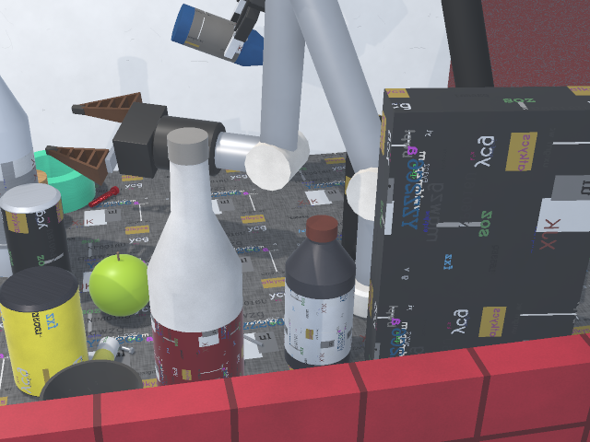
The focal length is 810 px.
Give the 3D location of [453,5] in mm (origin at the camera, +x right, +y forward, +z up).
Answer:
(167, 867, 228)

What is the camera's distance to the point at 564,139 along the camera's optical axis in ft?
2.21

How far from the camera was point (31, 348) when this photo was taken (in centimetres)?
74.6

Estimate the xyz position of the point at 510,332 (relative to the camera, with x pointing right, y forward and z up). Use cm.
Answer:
(20.3, 77.3, -10.6)

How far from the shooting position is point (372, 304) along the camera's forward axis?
0.78 m

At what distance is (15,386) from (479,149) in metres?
0.50

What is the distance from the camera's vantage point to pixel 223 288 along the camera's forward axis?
24.56 inches

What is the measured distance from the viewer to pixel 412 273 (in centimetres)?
73.3

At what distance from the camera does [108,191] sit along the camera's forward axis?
113.2cm

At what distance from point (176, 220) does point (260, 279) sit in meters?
0.36

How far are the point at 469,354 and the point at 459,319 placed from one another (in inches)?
15.42

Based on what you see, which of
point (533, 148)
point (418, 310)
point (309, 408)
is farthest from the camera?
point (418, 310)

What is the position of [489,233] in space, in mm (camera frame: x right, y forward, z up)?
(169, 716, -11)

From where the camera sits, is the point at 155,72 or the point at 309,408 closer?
the point at 309,408

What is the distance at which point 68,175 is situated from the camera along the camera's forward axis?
1090 mm

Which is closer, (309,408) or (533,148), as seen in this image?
(309,408)

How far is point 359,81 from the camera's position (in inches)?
31.53

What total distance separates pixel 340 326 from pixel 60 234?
33.4 cm

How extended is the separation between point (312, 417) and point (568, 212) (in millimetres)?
433

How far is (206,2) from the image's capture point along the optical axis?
129.5 centimetres

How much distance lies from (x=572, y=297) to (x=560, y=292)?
0.52 inches

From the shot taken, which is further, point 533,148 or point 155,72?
point 155,72

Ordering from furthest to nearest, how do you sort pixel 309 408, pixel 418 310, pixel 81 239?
1. pixel 81 239
2. pixel 418 310
3. pixel 309 408
